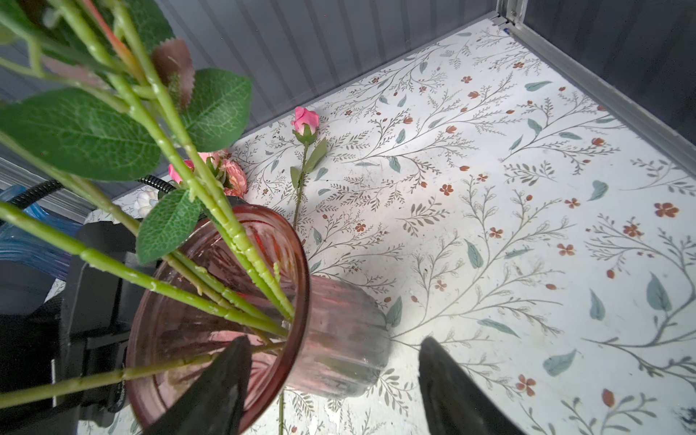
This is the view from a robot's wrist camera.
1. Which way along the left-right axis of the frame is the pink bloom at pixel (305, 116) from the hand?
left
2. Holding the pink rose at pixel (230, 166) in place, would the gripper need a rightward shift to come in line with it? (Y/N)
N
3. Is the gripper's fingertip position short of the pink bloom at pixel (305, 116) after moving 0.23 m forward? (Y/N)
Y
